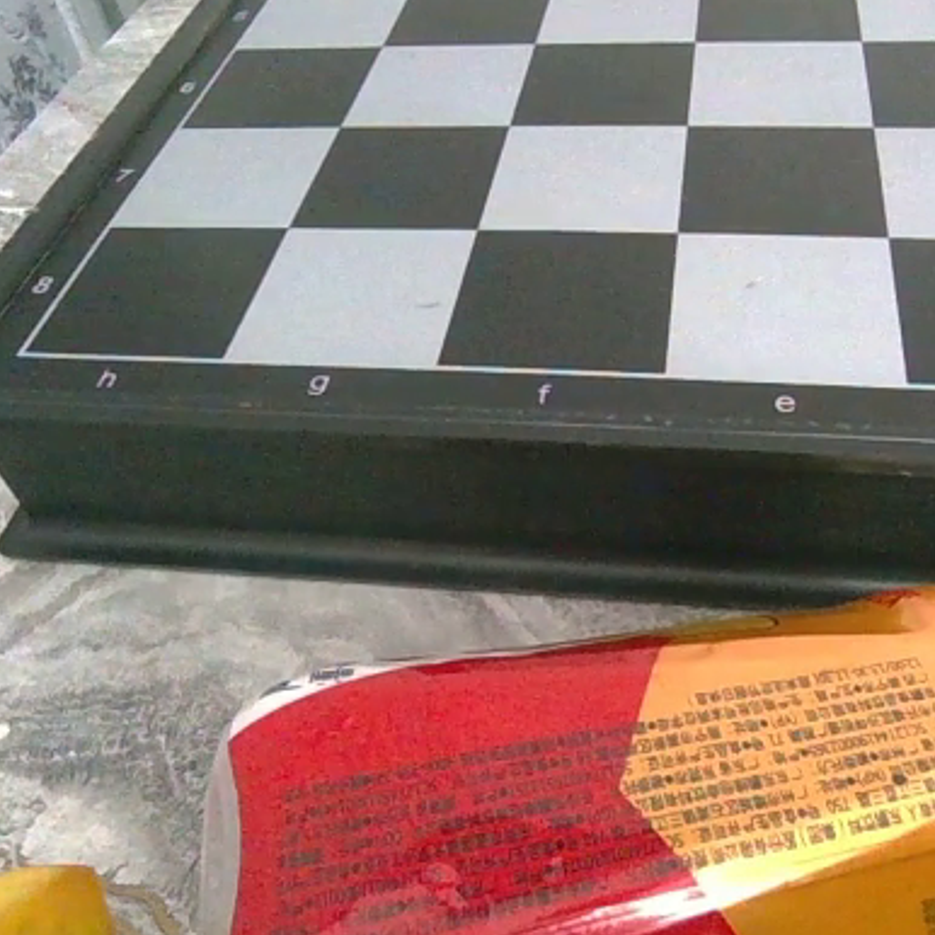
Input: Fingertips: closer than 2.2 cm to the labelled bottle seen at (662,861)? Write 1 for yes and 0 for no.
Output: 1
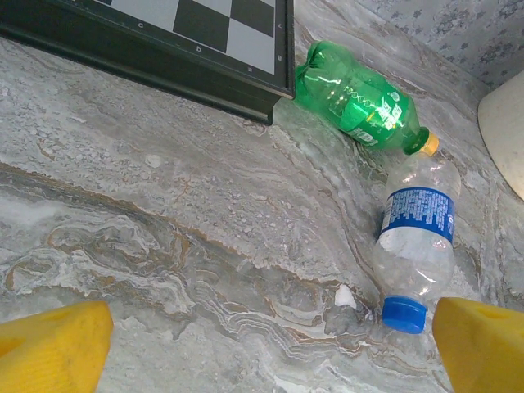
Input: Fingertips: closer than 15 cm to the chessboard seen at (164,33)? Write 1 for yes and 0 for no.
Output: 0
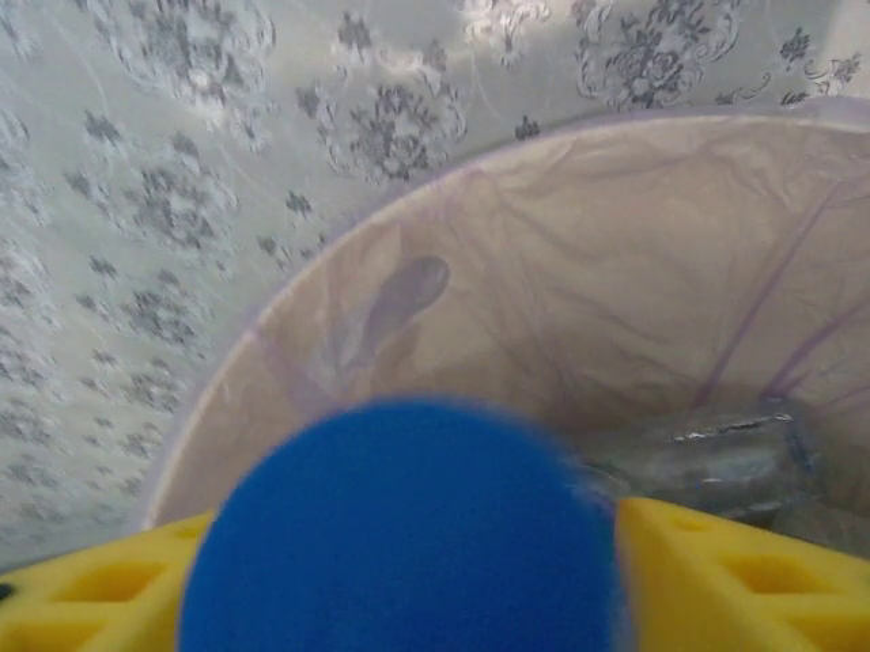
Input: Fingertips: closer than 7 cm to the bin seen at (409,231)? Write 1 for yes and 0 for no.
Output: 0
